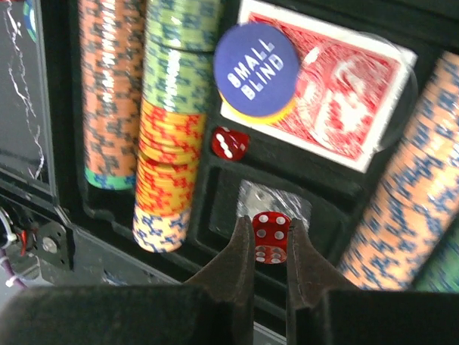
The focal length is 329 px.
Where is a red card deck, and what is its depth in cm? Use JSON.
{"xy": [342, 105], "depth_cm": 16.6}
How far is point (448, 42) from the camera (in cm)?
13.1
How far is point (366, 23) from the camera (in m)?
0.147
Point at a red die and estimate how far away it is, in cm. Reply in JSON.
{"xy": [230, 143], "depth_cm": 20.3}
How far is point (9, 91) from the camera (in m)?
0.292
